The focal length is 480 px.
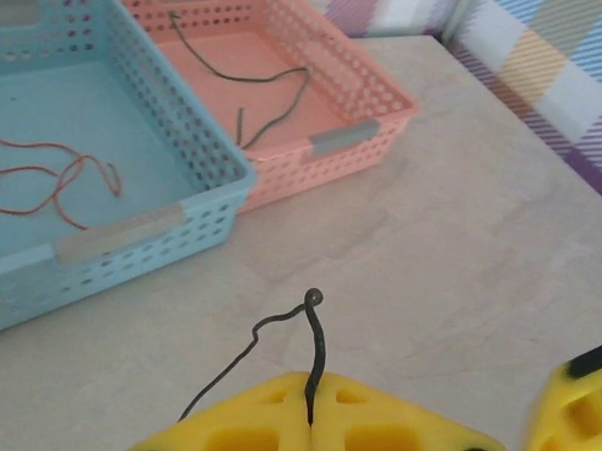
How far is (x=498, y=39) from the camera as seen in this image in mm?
759

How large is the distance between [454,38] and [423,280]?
1.821 feet

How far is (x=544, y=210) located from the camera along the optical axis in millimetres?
553

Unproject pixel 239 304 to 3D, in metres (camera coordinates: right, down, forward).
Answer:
(-0.047, 0.061, 0.376)

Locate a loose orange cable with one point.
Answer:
(27, 168)

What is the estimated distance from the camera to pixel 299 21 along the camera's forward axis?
1.846 feet

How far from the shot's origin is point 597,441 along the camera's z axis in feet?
0.438

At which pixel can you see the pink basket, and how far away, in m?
[363, 124], 0.425 m

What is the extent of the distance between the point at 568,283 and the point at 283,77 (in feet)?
1.279

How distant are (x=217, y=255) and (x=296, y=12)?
328 millimetres

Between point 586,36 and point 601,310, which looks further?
point 586,36

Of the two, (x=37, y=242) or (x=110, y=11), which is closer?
(x=37, y=242)

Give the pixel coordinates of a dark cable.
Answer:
(318,344)

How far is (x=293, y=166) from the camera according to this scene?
0.417m

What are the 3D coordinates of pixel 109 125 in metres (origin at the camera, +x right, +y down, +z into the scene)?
(-0.182, -0.095, 0.457)

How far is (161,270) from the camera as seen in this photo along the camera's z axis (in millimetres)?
378

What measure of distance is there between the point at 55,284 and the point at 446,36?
2.439 feet

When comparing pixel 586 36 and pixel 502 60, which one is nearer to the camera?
pixel 586 36

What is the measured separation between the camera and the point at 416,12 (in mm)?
772

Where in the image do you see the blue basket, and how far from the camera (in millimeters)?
(211, 196), 326 millimeters

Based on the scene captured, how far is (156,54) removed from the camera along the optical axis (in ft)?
1.352
